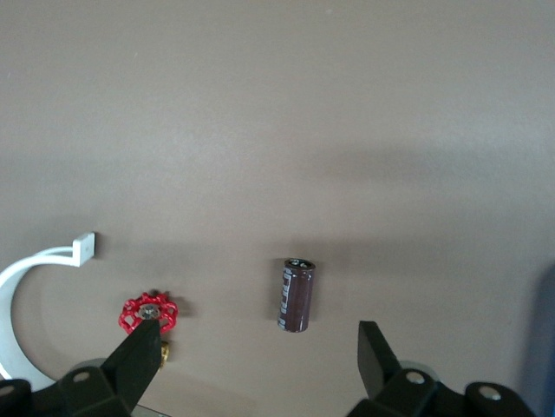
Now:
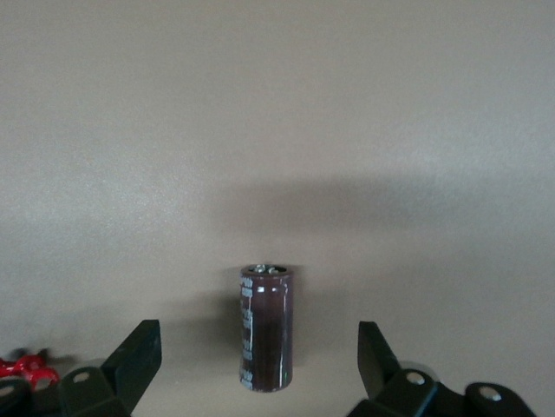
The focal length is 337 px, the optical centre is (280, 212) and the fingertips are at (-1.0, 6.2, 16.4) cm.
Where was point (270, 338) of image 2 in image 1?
[297, 304]
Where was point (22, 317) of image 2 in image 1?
[156, 272]
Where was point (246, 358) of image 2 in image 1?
[282, 312]
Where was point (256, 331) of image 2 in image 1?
[289, 299]
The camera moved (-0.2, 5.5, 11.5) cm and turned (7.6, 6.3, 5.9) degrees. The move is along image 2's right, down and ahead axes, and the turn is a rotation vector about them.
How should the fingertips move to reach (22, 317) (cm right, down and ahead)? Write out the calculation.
In image 1: (156, 272)
Lens distortion: small
With the camera's turn undone = (156, 272) rotated by (-7.6, -6.3, -5.9) degrees = (116, 339)
Disparity in x = 116 - 22 = 94 px
Pixels from centre = 116 - 280 = -164 px
Depth = (focal length × move right - pixels from centre × move ahead) / disparity = (337 × (-0.2) - (-164) × 11.5) / 94 = (-67.4 - (-1886)) / 94 = 1818.6 / 94 = 19.3 cm
Right of the camera ≈ -14.9 cm
Down from the camera ≈ 6.1 cm
Offset = (right, down, depth) - fingertips = (-14.9, 6.1, 19.3) - (-1.0, 6.2, 16.4) = (-13.9, -0.1, 2.9) cm
Would the fingertips close on that exact spot? no
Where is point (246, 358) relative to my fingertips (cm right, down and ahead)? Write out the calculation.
In image 1: (282, 312)
Lens distortion: small, but there's too little parallax to triangulate reliably
Depth by eye ≈ 17.5 cm
Right of the camera = (x - centre x) × depth / focal length = (246 - 280) × 17.5 / 337 = -1.8 cm
Down from the camera = (y - centre y) × depth / focal length = (358 - 212) × 17.5 / 337 = 7.6 cm
Offset = (right, down, depth) - fingertips = (-1.8, 7.6, 17.5) - (-1.0, 6.2, 16.4) = (-0.8, 1.4, 1.1) cm
Would the fingertips close on that exact spot? maybe
